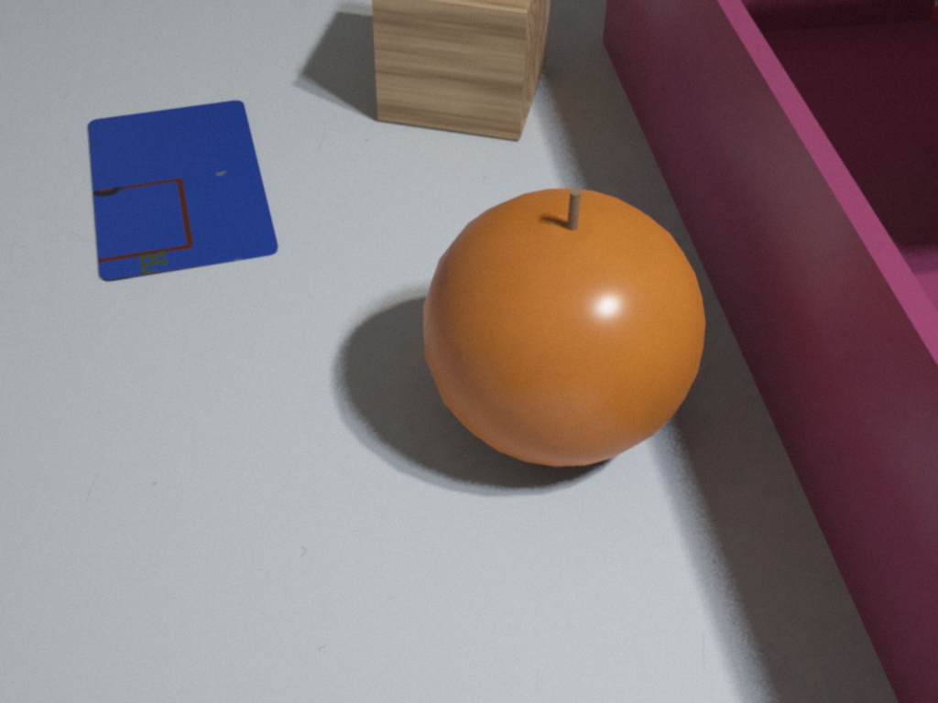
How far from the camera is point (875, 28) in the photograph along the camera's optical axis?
45.3cm

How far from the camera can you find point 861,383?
0.26 metres

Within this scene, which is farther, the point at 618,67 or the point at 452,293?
the point at 618,67

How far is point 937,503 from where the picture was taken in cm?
23.3

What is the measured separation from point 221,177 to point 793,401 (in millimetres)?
199

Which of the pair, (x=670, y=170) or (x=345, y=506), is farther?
(x=670, y=170)

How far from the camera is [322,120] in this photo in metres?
0.41

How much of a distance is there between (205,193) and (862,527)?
22.8cm

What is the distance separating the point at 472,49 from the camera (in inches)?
15.01

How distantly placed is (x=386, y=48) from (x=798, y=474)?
0.19 metres

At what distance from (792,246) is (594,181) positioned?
110 mm

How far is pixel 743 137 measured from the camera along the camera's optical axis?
31.5cm

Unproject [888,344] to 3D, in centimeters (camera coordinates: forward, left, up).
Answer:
(24.6, -8.8, 0.1)

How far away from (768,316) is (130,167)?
21.3 centimetres

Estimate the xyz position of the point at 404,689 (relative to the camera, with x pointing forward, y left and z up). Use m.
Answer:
(0.259, 0.014, -0.075)

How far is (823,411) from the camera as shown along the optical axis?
0.925 feet

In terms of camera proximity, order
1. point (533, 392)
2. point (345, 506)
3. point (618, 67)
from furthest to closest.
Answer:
point (618, 67) > point (345, 506) > point (533, 392)

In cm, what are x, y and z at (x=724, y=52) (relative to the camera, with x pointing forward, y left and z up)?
(32.3, -7.0, 8.3)

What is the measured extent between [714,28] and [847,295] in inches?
4.06

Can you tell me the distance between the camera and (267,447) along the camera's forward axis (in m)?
0.31

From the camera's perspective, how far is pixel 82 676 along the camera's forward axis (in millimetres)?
260

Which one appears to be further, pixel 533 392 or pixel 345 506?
pixel 345 506

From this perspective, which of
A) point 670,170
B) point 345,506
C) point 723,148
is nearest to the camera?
point 345,506
